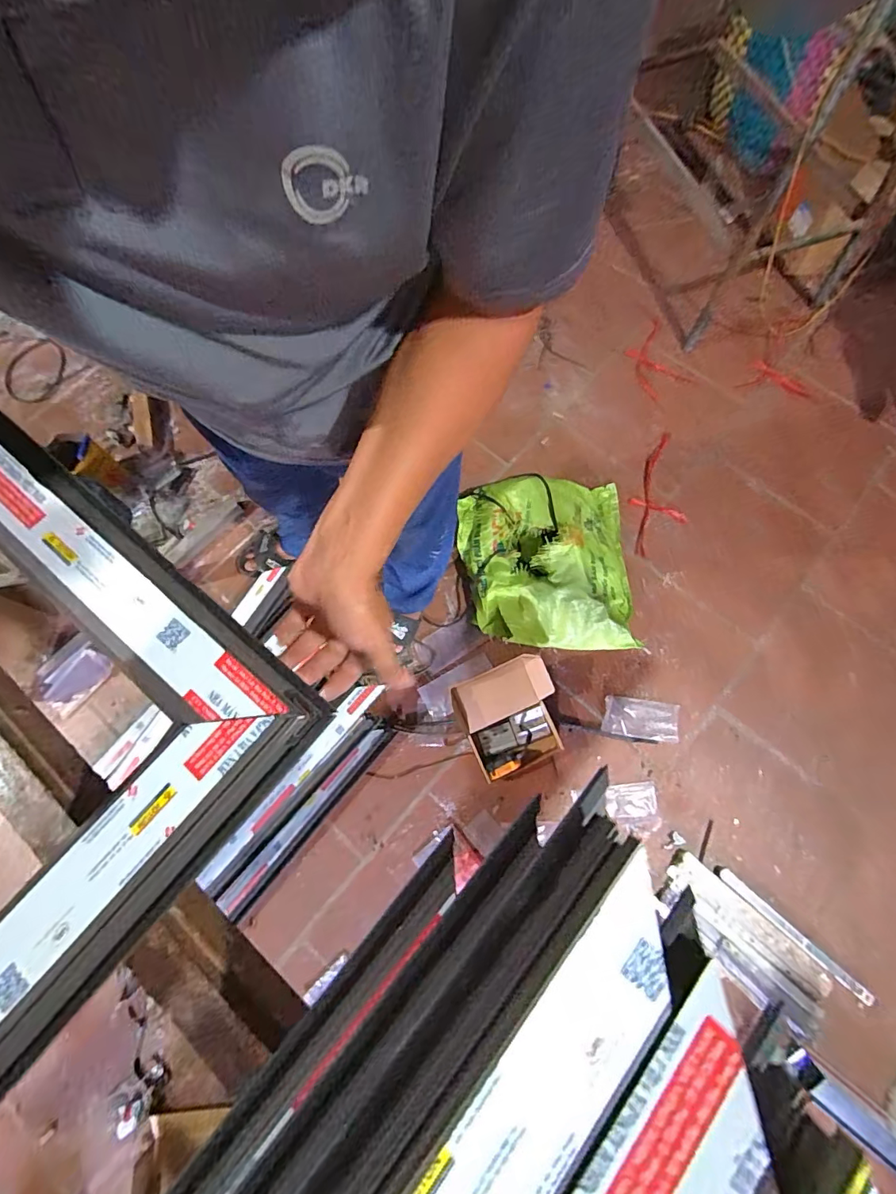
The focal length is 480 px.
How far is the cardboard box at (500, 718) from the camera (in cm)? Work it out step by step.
Edge pixels: (490, 669), (535, 764)
Actual span ≈ 24.8 cm
Span in the image = √((535 - 490)² + (764 - 669)²) = 105 px
Depth = focal length · actual span / span in the image = 480 · 24.8 / 105 = 113.4 cm
